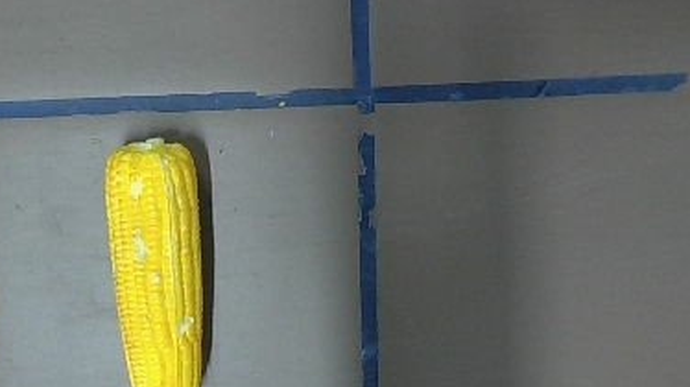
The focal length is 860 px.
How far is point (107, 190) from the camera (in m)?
0.47
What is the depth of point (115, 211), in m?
0.47
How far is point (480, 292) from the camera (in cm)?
51.4
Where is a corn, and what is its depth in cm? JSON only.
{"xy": [152, 207], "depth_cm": 46.1}
